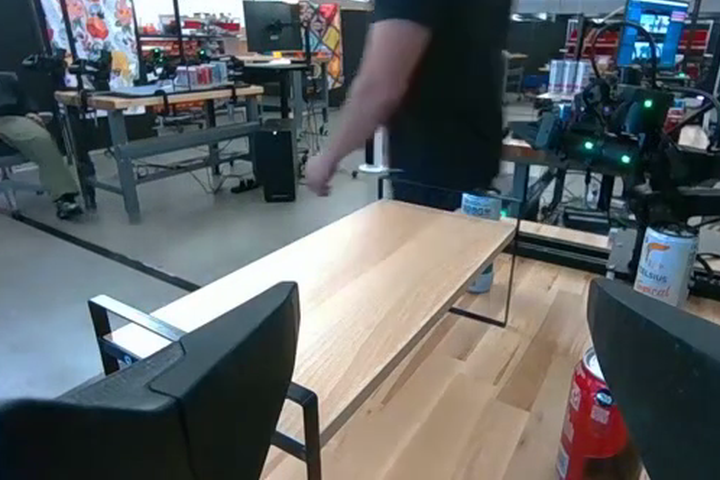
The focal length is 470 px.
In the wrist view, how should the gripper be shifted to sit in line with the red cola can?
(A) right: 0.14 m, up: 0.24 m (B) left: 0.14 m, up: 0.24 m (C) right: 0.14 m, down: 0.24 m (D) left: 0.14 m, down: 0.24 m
C

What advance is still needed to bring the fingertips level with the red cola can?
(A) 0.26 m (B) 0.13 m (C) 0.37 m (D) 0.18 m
D

